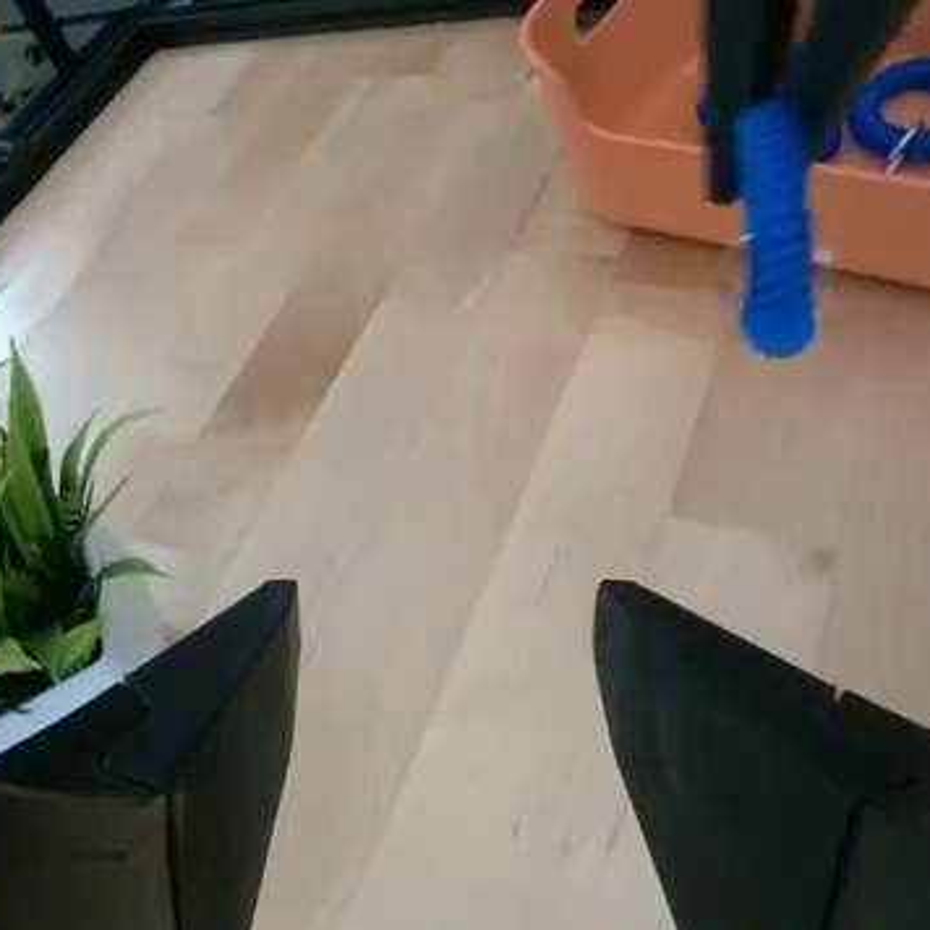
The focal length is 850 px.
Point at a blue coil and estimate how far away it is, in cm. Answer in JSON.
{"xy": [779, 314], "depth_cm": 14.6}
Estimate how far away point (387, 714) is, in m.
0.251
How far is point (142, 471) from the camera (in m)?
0.347
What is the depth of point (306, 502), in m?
0.310
